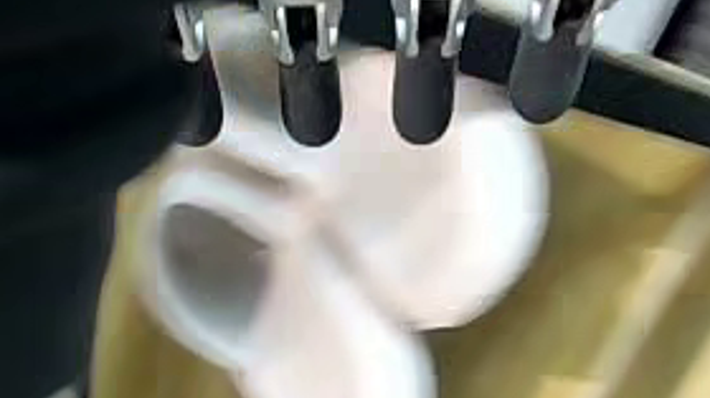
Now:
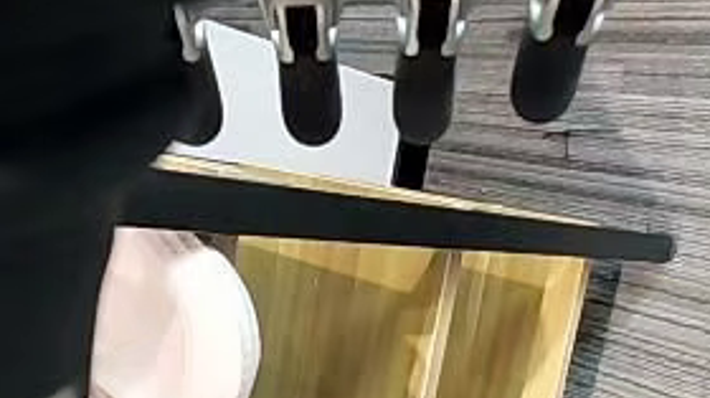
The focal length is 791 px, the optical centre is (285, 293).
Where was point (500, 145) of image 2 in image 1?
out of view
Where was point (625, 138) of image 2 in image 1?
out of view
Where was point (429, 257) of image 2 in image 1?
[704, 162]
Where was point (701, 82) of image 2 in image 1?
out of view
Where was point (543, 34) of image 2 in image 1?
on the gripper
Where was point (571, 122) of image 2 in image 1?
out of view
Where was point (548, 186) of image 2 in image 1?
out of view
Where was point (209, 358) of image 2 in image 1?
[472, 238]
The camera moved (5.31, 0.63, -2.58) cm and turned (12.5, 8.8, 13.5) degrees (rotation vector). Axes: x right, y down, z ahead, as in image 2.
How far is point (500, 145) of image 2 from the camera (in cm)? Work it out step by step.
In image 1: out of view, so can't triangulate
Estimated depth ≈ 74.8 cm
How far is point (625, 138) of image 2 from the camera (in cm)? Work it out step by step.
In image 1: out of view, so can't triangulate
Estimated depth ≈ 66.5 cm
